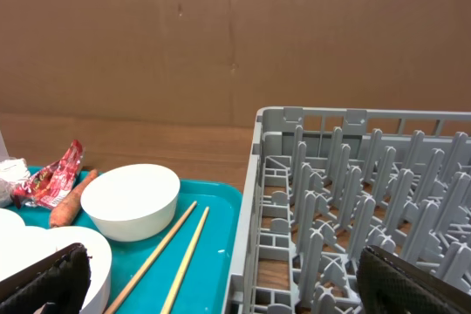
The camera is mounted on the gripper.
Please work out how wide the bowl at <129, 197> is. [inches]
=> That'd be about 4.3 in.
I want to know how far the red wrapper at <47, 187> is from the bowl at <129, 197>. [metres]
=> Roughly 0.136 m in a straight line.
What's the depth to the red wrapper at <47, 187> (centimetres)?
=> It's about 41.6 cm away.
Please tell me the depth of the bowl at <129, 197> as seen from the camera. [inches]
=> Somewhere near 15.2 in.
